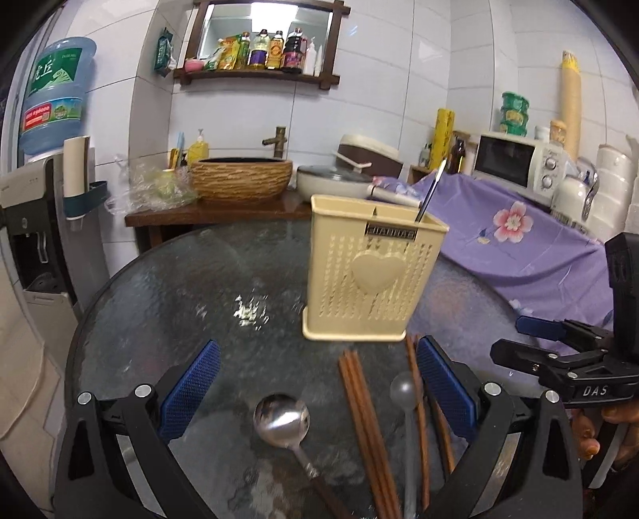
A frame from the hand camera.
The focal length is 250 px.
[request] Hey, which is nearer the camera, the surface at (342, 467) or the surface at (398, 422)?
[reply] the surface at (342, 467)
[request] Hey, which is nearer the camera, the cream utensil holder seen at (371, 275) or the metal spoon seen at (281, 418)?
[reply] the metal spoon
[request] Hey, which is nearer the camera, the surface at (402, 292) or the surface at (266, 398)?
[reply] the surface at (266, 398)
